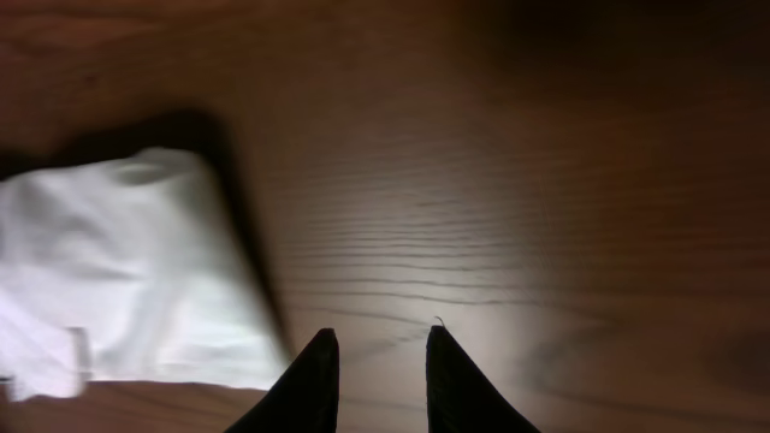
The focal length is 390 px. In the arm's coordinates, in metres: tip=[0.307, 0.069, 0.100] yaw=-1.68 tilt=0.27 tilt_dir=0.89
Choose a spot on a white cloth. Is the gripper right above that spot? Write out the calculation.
White cloth: pixel (132, 302)
Going straight down, the gripper lands at: (431, 223)
Offset right in the picture ≈ -0.157 m
Offset up in the picture ≈ -0.045 m
Picture right, in the arm's axes = (cos(yaw), sin(yaw)) = (cos(-1.68), sin(-1.68)) = (-0.109, -0.994)
Picture up, in the arm's axes = (-sin(yaw), cos(yaw)) = (0.994, -0.109)
Move = offset right * picture right + offset up * picture up = -0.157 * (-0.109, -0.994) + (-0.045) * (0.994, -0.109) = (-0.028, 0.161) m
New position = tip + move = (0.307, 0.069) + (-0.028, 0.161) = (0.279, 0.230) m
Distance to move = sqrt((-0.028)^2 + 0.161^2) = 0.163 m
Lined up (within 0.02 m)? 0.163 >= 0.02, so no
